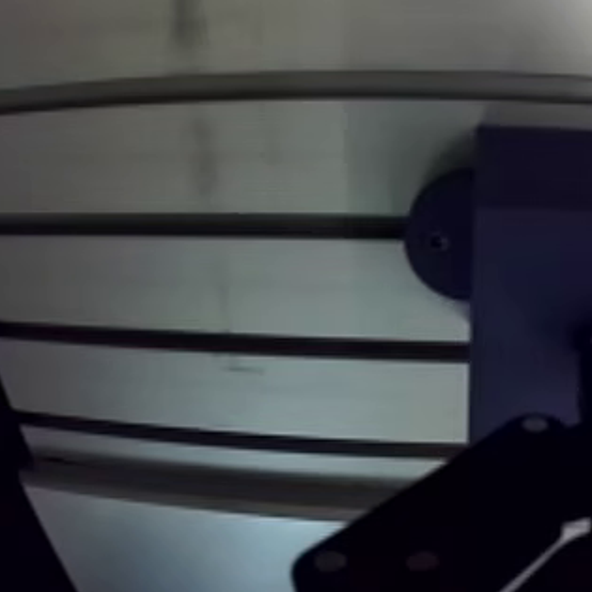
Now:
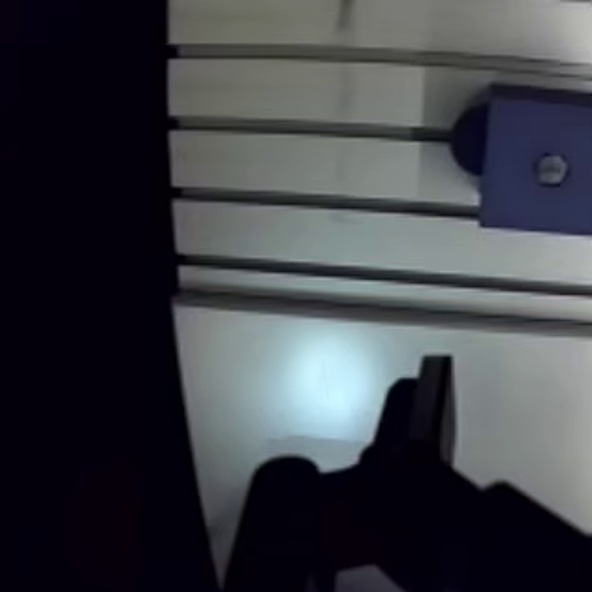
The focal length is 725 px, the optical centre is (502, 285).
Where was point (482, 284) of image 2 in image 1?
hidden
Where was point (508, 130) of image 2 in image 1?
[513, 272]
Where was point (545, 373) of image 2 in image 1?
hidden
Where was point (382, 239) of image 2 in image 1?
[308, 396]
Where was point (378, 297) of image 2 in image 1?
[317, 473]
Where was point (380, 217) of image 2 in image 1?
[299, 363]
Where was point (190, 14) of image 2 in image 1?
out of view
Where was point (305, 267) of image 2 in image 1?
[199, 430]
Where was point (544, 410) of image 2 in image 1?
out of view
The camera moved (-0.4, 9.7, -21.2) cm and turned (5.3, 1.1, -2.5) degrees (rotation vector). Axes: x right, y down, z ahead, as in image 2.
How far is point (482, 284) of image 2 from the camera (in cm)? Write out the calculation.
Same point in image 1: hidden, so can't triangulate
Depth ≈ 50.3 cm
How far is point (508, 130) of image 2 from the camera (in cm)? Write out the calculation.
Same point in image 1: (513, 272)
Lens distortion: small
With the camera's turn undone = (513, 272) rotated by (-5.3, -1.1, 2.5) degrees = (498, 339)
Shift in y = 339 − 130 = 209 px
Pixels from centre = 339 − 285 = 54 px
Depth = (focal length × move down − pixels from centre × move ahead) ÷ shift = (725 × 9.7 − 54 × (-21.2)) ÷ 209 = (7032.5 − (-1144.8)) ÷ 209 = 8177.3 ÷ 209 = 39.1 cm
